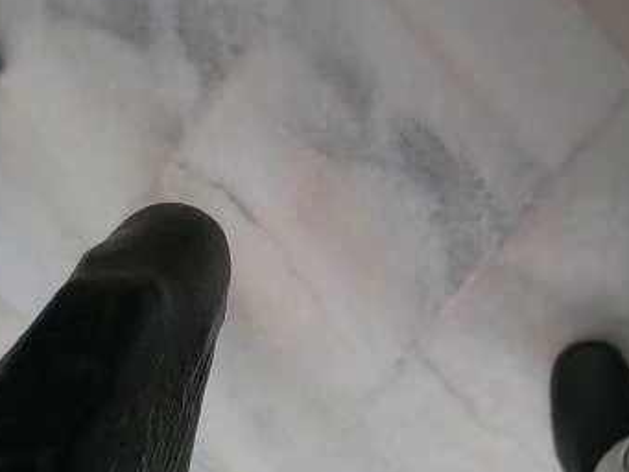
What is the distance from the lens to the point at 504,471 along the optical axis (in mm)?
580

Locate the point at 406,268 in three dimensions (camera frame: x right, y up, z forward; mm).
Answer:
(75, -26, 603)

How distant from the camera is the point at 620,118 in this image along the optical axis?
56.3 cm

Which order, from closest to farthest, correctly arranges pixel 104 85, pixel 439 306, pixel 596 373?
pixel 596 373, pixel 439 306, pixel 104 85

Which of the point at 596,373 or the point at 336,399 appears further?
the point at 336,399

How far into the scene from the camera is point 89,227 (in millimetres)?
674

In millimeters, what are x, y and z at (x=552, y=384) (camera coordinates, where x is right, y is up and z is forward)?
(186, -117, 571)

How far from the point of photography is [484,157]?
590 mm

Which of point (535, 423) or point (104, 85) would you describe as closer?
point (535, 423)

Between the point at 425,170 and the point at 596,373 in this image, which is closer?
the point at 596,373

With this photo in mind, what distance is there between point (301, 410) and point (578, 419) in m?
0.221

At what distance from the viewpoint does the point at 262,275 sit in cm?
63.4

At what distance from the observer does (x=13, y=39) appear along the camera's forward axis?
69.7cm

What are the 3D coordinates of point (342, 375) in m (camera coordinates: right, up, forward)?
(0.024, -0.113, 0.615)

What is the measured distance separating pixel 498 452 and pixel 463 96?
28.5 cm

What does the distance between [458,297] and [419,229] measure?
0.063 m

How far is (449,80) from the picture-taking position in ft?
1.965

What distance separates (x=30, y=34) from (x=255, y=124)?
0.224 metres

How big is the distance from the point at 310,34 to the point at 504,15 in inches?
6.37

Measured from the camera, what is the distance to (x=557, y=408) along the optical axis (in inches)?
21.99

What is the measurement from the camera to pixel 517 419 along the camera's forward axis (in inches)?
22.78

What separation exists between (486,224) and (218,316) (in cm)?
51.0

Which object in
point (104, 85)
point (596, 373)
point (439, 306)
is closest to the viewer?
point (596, 373)
